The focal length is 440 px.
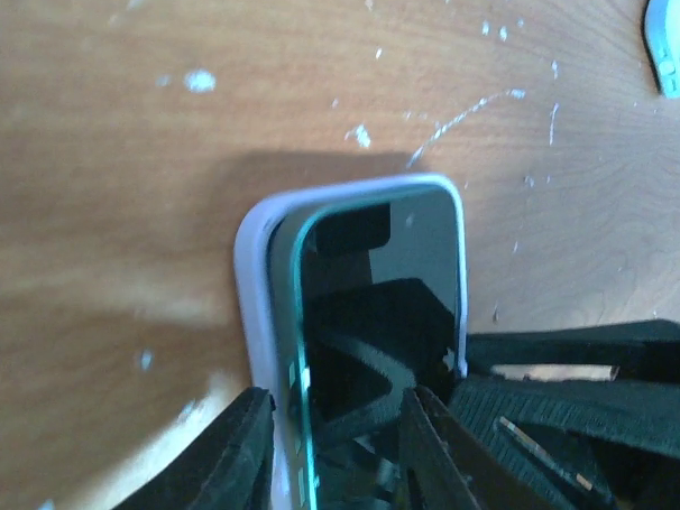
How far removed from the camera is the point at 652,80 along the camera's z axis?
286 millimetres

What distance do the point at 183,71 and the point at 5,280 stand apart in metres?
0.05

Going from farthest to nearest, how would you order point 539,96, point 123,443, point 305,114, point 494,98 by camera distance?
point 539,96 → point 494,98 → point 305,114 → point 123,443

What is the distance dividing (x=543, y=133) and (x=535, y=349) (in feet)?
0.32

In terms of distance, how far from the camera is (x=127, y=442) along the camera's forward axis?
0.296 ft

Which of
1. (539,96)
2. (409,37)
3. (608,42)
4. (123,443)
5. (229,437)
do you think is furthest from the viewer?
(608,42)

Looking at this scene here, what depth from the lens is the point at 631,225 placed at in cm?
29.3

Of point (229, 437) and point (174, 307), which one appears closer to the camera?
point (229, 437)

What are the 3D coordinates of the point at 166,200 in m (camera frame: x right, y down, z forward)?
(-0.036, -0.011, 0.090)

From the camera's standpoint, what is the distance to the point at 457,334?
0.464 ft

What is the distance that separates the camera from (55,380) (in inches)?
3.15

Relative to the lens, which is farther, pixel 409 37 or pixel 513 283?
pixel 513 283

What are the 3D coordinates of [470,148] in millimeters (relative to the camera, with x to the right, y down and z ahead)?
(47, -39, 160)

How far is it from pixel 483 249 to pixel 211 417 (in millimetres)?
119

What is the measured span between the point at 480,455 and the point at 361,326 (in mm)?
49

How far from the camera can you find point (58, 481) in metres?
0.08

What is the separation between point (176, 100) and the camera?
0.09 m

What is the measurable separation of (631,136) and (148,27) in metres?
0.29

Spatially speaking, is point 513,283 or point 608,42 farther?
point 608,42

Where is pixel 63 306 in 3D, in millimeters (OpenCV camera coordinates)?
(-51, 10, 79)

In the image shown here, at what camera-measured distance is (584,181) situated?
233mm

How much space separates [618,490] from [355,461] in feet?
0.29

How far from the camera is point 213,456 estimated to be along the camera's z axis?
2.47 inches
